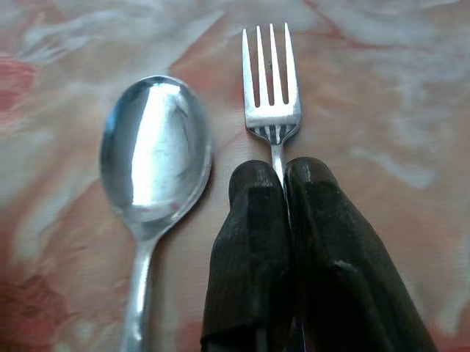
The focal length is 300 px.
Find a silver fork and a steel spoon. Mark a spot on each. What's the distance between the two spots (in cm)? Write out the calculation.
Silver fork: pixel (273, 122), depth ≈ 12.5 cm
Steel spoon: pixel (156, 158), depth ≈ 10.3 cm
Difference across the image ≈ 4.6 cm
Depth difference = 12.5 − 10.3 = 2.2 cm
Straight-line distance = √(difference across the image² + depth difference²) = √(4.6² + 2.2²) = 5.1 cm
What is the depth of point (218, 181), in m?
0.111
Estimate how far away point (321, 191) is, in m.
0.079
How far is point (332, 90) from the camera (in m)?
0.133
